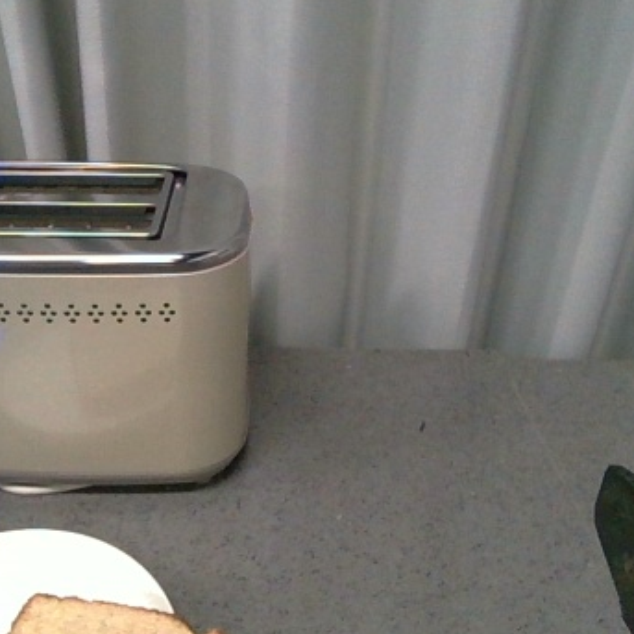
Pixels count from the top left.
In the tool frame, the up-or-down offset from the tool line to the plate at (30, 560) is 27.4 centimeters down.
From the hand's current position, the toaster at (52, 311) is to the left.
For alignment with the plate at (30, 560), the direction of travel is left.
To be level with the toaster at (52, 311), the gripper must still advance 29.0 centimeters.
